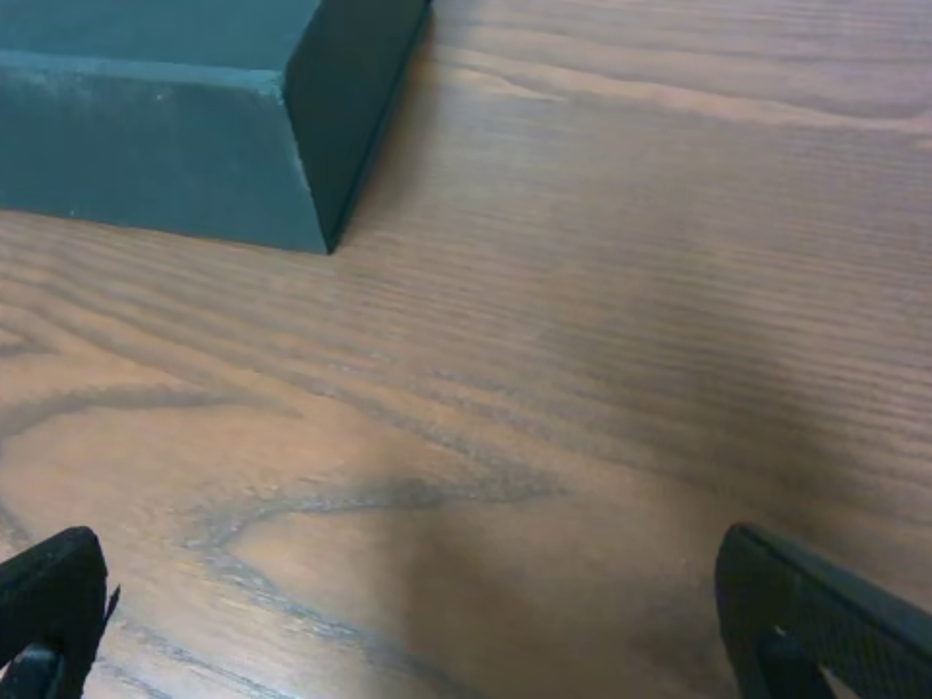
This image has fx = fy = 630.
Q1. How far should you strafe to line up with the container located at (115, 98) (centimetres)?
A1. left by 9.4

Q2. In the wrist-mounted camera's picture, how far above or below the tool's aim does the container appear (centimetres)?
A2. up by 6.0

